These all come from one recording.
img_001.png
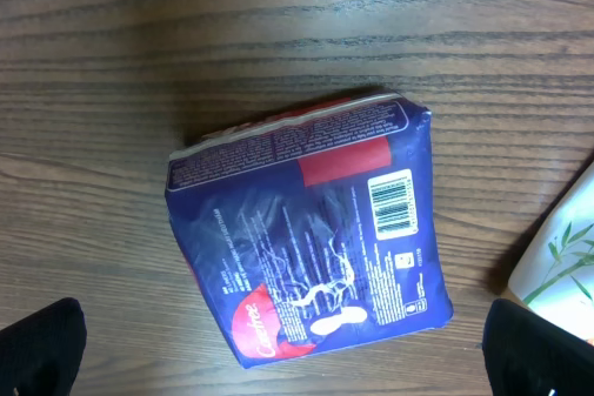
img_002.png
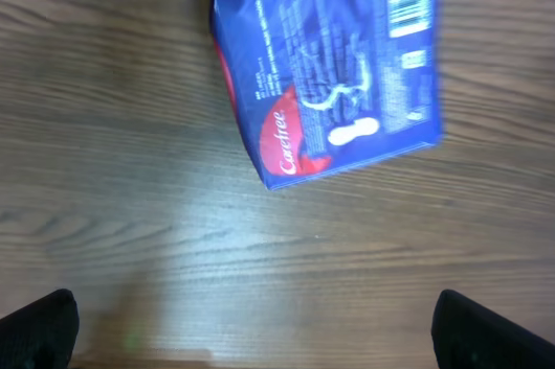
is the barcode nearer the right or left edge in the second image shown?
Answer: Right.
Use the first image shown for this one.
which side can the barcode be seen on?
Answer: Right.
